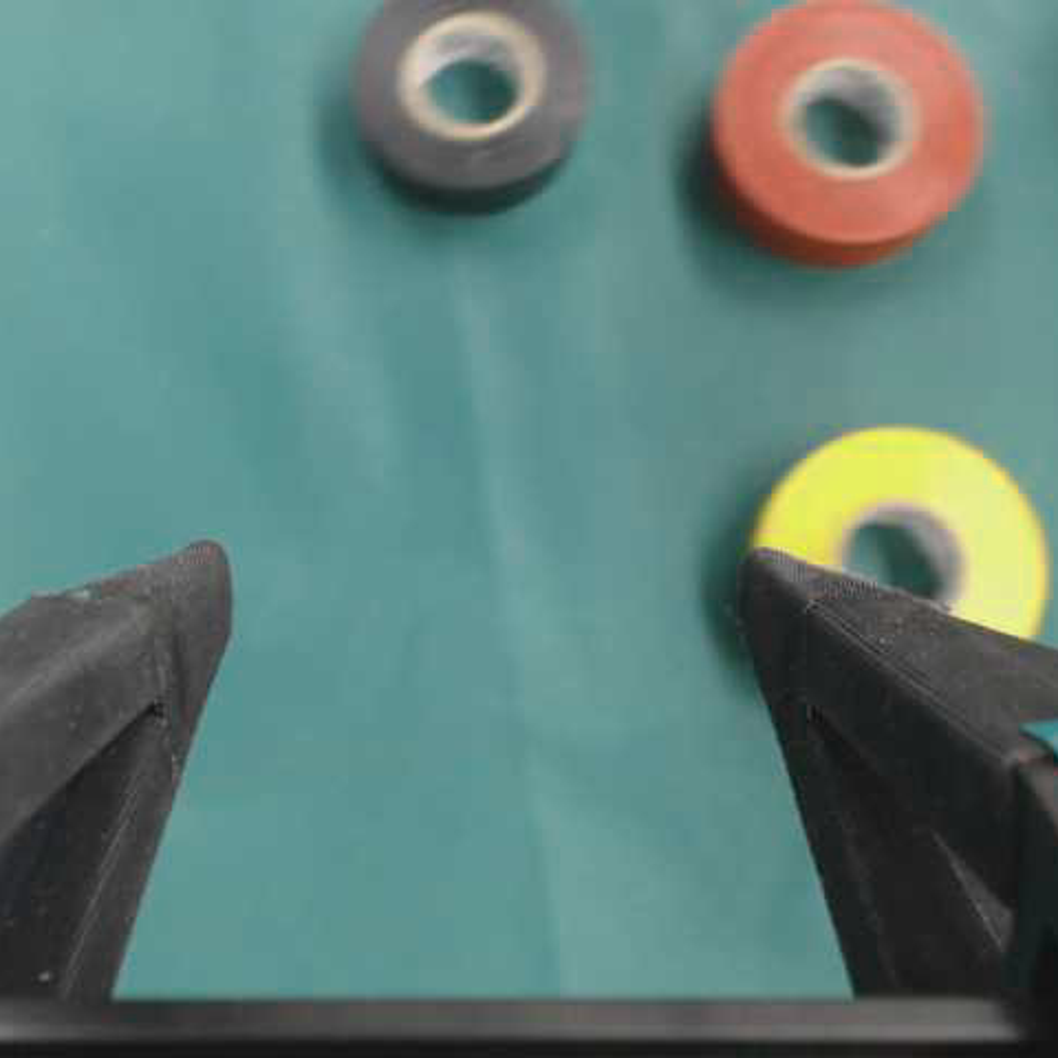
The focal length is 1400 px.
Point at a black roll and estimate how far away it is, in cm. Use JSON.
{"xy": [457, 164], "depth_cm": 38.8}
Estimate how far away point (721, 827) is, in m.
0.372
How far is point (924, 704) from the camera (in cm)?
11.1
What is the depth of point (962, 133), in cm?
39.6
